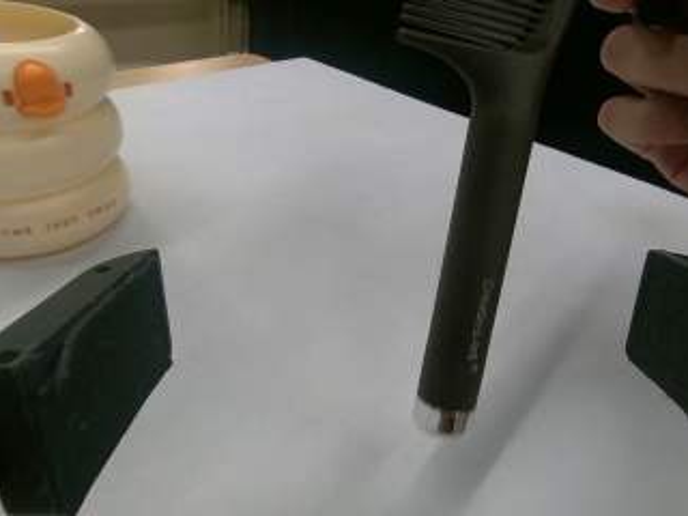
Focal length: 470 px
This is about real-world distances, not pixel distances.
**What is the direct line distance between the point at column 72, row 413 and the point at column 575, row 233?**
~33.6 centimeters

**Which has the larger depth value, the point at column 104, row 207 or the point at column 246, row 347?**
the point at column 104, row 207

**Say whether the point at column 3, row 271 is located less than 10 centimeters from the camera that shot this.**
nope

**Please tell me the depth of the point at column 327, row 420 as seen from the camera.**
~18.5 centimeters

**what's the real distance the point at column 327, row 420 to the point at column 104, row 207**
~16.0 centimeters

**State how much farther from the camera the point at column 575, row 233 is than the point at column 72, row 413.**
~26.7 centimeters

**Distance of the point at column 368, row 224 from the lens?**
~30.4 centimeters

